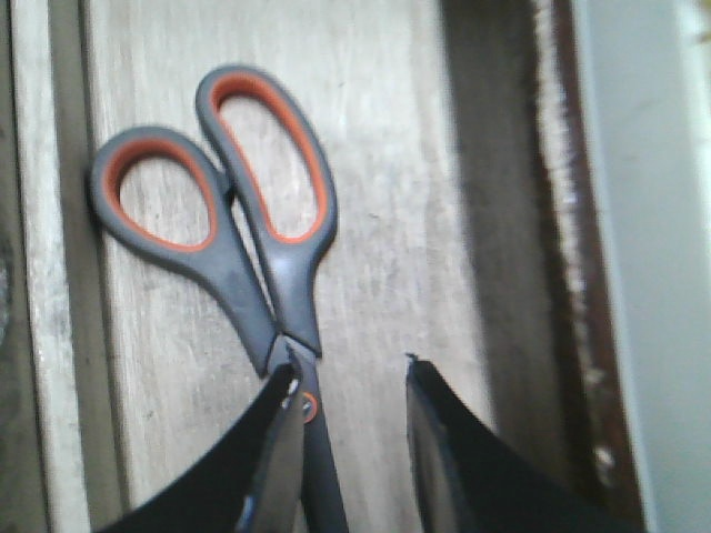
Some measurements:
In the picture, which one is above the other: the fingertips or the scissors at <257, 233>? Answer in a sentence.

In the picture, the scissors at <257, 233> is above the fingertips.

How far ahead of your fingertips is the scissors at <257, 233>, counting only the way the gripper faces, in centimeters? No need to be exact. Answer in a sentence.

To be level with the scissors at <257, 233>, the gripper must still advance 9 cm.

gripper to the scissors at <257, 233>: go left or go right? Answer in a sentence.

The lateral correction needed for the scissors at <257, 233> is to the left.

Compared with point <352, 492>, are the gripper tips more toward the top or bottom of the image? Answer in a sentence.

The gripper tips are nearer the top of the image than point <352, 492>.

